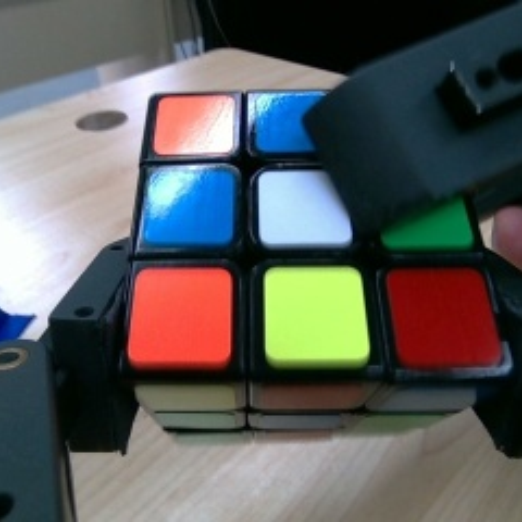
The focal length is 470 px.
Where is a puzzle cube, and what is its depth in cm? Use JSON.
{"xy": [305, 270], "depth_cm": 7.0}
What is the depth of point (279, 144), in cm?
7.7
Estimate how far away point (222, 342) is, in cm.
6.6
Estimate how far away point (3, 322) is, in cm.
20.3
